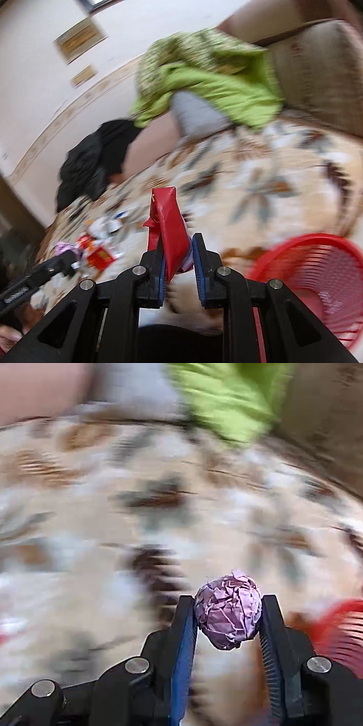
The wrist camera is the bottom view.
Of the patterned sofa seat at [128, 500] and the crumpled purple paper ball at [229, 616], nearest the camera position is the crumpled purple paper ball.
